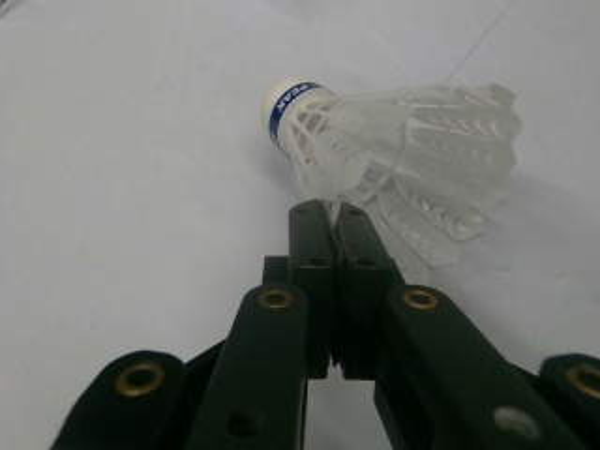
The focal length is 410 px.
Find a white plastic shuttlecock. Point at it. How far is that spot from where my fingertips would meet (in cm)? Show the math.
Where the fingertips would meet: pixel (324, 248), depth ≈ 11.2 cm
White plastic shuttlecock: pixel (402, 152), depth ≈ 11.5 cm
Ahead = object depth - fingertip depth = 11.5 - 11.2 = 0.3 cm
Right of the fingertips ≈ 2.2 cm
Down from the fingertips ≈ -2.7 cm
Distance = sqrt(ahead^2 + right^2 + down^2) = sqrt(0.3^2 + 2.2^2 + (-2.7)^2) = 3.5 cm
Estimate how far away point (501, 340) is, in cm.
11.2
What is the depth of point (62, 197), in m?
0.167
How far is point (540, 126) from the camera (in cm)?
13.8
